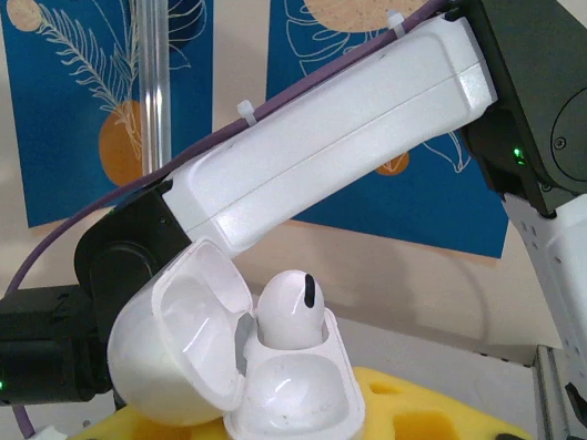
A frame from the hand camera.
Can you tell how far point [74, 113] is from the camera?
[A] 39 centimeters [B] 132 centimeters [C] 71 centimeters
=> C
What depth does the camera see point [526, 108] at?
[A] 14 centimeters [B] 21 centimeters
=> B
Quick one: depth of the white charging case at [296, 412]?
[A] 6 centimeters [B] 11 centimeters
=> A
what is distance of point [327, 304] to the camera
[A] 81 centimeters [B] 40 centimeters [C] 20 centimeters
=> A
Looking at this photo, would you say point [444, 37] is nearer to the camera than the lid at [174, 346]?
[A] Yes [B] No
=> B
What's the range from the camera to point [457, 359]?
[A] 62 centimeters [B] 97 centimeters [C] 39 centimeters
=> A
